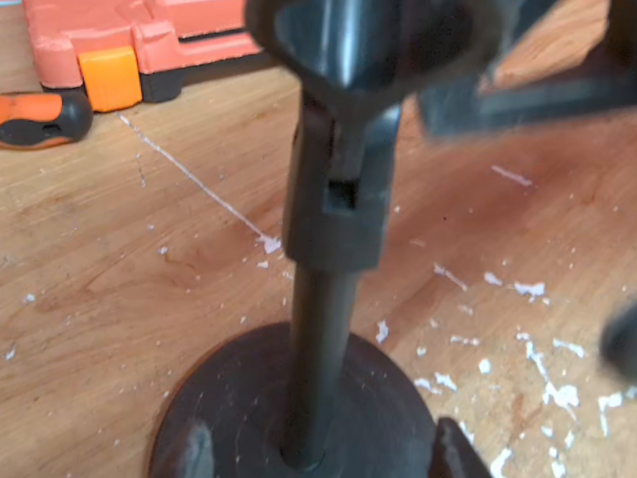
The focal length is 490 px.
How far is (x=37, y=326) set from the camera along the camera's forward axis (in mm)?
239

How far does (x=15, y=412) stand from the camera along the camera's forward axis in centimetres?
21.5

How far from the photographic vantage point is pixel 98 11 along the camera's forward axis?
1.063ft

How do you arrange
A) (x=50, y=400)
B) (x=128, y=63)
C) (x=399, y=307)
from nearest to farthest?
(x=50, y=400) → (x=399, y=307) → (x=128, y=63)

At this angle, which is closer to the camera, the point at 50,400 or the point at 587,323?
the point at 50,400

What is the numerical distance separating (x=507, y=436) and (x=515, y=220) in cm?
13.0

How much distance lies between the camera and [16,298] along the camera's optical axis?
0.247m

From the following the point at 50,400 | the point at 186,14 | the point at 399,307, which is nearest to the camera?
the point at 50,400

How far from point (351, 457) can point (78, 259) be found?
0.546ft

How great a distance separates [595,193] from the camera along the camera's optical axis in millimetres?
334

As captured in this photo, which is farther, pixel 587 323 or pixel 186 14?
pixel 186 14

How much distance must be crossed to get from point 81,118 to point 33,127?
0.090 ft

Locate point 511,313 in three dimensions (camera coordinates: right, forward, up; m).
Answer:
(0.101, 0.267, -0.035)

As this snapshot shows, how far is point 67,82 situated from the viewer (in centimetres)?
31.0

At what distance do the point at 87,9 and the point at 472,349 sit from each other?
1.040ft

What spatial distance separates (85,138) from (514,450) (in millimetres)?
297

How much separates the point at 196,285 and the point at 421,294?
0.386 feet

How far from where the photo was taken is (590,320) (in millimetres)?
268

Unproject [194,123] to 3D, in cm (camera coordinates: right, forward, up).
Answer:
(-8.8, 34.5, 7.9)

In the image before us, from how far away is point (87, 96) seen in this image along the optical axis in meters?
0.322

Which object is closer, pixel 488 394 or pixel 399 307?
pixel 488 394

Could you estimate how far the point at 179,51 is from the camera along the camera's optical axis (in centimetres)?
32.9

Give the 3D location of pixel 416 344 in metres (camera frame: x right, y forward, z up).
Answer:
(0.048, 0.251, -0.046)
